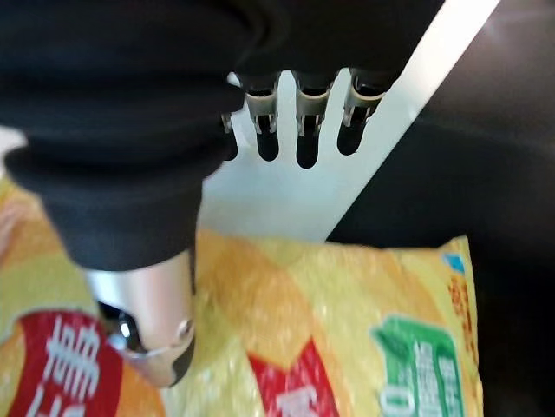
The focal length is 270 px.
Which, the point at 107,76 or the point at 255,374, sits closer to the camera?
the point at 107,76

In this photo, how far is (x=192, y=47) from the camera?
46 mm

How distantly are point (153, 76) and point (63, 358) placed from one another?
0.444 feet

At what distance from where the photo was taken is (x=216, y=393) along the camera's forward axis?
0.122m

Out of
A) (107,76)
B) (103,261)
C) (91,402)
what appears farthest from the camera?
(91,402)

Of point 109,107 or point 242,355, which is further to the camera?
point 242,355

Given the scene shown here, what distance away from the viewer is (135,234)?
62mm

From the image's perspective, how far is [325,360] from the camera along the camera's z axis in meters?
0.131

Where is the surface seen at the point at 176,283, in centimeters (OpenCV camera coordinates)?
(-2.5, 1.7, 7.7)

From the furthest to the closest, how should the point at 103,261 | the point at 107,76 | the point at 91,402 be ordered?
the point at 91,402 → the point at 103,261 → the point at 107,76

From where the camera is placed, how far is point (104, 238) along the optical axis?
2.39 inches

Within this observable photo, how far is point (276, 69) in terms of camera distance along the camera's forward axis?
7.4 cm

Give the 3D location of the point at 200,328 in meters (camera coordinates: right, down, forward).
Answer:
(-0.031, 0.053, 0.135)

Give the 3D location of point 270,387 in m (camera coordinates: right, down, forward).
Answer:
(0.003, 0.075, 0.124)

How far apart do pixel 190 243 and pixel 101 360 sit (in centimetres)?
9.1

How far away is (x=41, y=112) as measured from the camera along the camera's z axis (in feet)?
0.139

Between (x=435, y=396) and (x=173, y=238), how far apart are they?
14.1 cm

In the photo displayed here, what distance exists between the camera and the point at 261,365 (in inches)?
5.03

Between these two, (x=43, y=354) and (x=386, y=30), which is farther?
(x=43, y=354)

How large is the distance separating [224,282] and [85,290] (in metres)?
0.069

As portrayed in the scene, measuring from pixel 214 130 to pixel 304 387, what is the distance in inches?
4.67

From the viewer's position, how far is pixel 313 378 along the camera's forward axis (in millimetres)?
127

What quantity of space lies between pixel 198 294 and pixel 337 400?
0.082 m
